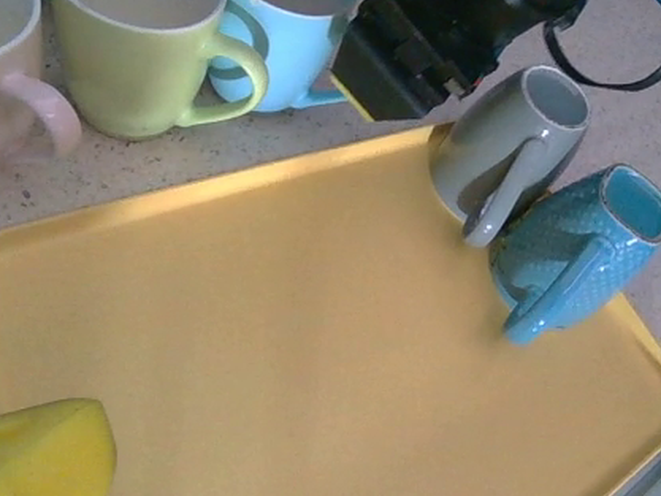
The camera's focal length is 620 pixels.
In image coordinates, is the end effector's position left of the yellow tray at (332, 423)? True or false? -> False.
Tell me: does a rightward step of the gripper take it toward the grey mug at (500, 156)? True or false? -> True.
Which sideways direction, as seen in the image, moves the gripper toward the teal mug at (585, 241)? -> Right.
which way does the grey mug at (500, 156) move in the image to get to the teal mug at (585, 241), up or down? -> Down.
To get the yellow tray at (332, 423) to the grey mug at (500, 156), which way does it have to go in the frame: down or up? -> Up.
